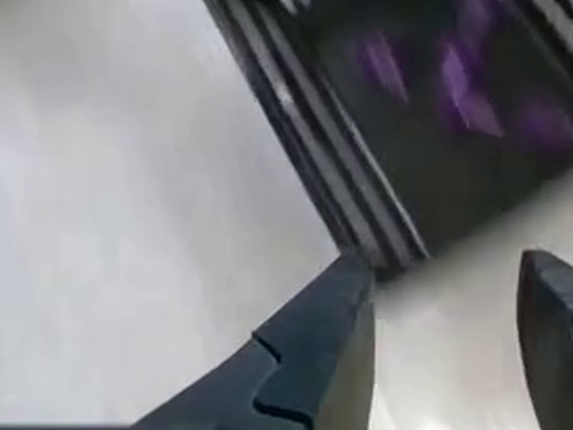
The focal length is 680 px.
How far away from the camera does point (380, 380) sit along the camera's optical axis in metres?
0.250

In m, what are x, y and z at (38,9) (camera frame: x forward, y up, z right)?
(0.366, 0.105, -0.124)

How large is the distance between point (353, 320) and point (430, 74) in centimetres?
19.9

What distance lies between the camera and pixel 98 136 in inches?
12.99

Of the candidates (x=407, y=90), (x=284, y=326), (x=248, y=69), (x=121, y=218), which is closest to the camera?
(x=284, y=326)

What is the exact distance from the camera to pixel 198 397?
0.217 ft

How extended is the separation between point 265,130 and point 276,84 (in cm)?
5.0

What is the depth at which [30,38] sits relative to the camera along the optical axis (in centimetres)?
36.4

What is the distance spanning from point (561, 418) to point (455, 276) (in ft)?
0.534

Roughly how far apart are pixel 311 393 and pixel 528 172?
0.193m

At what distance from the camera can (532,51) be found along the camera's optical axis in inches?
9.60

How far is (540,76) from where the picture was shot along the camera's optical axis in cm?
24.1

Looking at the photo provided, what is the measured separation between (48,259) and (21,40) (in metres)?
0.118

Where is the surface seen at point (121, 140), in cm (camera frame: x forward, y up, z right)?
(32.4, 3.4, -7.3)

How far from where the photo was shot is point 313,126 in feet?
0.812

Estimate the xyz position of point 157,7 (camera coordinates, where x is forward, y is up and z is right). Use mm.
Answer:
(333, 99, -60)

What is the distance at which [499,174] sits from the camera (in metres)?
0.241

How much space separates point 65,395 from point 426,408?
0.507 ft

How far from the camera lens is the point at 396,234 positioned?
9.45 inches

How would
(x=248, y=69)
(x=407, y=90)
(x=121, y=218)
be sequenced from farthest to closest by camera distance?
(x=121, y=218) → (x=407, y=90) → (x=248, y=69)

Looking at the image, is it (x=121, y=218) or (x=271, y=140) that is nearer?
(x=271, y=140)

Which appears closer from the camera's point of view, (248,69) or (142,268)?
(248,69)

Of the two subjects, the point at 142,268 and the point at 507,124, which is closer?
the point at 507,124
